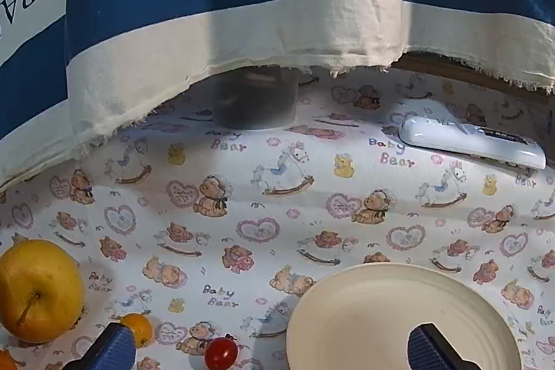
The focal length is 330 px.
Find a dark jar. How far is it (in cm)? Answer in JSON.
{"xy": [256, 96], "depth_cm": 25.4}
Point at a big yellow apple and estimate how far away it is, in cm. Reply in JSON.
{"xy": [37, 291], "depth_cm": 21.1}
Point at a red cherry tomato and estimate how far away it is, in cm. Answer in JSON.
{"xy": [220, 353], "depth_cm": 22.8}
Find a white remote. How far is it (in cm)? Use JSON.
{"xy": [471, 142], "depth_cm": 22.5}
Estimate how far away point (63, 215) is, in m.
0.292
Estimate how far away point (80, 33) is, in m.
0.125
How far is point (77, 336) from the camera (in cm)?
24.7
